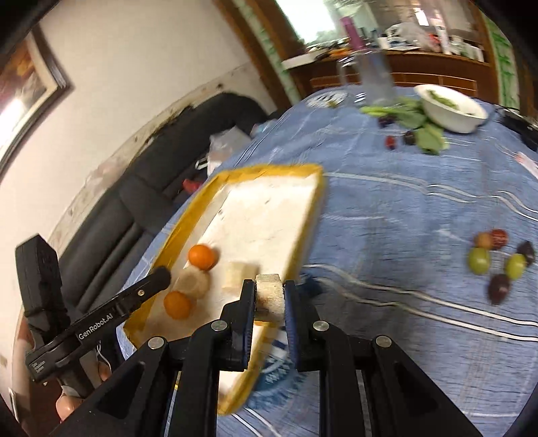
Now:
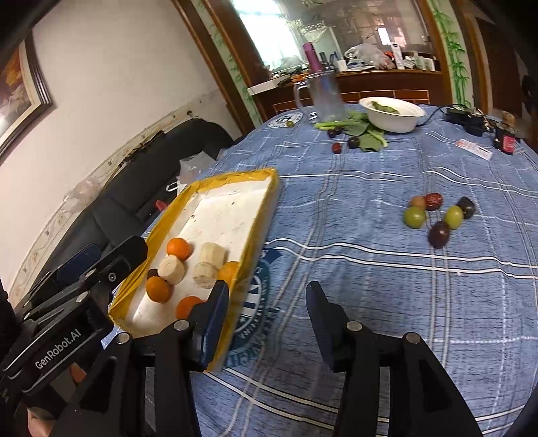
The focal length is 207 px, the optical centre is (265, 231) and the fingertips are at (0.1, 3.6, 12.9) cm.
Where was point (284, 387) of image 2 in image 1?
out of view
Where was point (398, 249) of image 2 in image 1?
[455, 299]
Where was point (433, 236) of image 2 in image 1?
[493, 290]
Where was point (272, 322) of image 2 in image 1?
[303, 379]
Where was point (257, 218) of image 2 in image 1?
[298, 230]
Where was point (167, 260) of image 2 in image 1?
[189, 271]
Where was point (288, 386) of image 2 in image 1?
out of view
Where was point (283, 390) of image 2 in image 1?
out of view
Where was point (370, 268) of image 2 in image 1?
[422, 320]
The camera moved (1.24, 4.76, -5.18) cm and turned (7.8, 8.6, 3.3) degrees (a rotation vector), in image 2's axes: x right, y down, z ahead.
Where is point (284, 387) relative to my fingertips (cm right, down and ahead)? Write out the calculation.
In image 1: out of view, so can't triangulate
Estimated depth ≈ 12.5 cm
Right of the camera ≈ 1.4 cm
Down from the camera ≈ 11.9 cm
Offset = (right, down, depth) - fingertips = (1.4, 11.9, 12.5) - (0.1, 3.6, 12.9) = (1.3, 8.3, -0.4) cm
Between the fingers? no
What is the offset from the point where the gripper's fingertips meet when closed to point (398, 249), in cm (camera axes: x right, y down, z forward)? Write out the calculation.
In image 1: (455, 299)
Lens distortion: too large to triangulate
Estimated depth ≈ 18.0 cm
Right of the camera ≈ 13.6 cm
Down from the camera ≈ 1.8 cm
Offset = (right, down, depth) - fingertips = (13.6, 1.8, 18.0) - (0.1, 3.6, 12.9) = (13.5, -1.8, 5.1) cm
Between the fingers? no
